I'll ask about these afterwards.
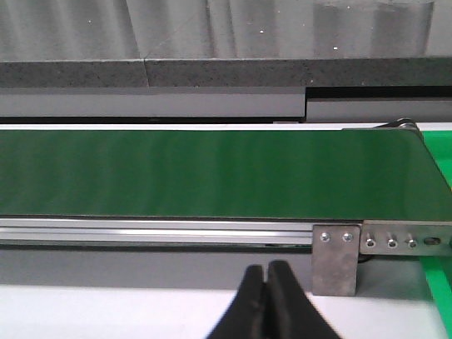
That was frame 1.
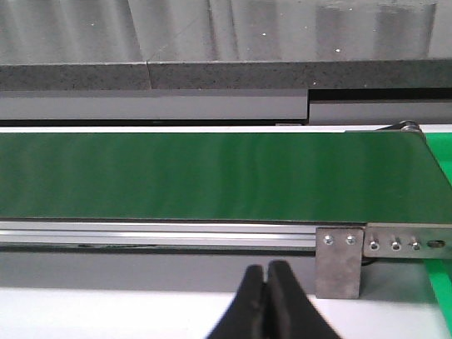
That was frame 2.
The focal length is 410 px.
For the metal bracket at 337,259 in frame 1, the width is 1.3 inches.
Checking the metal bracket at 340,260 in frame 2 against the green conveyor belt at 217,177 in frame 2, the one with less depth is the metal bracket.
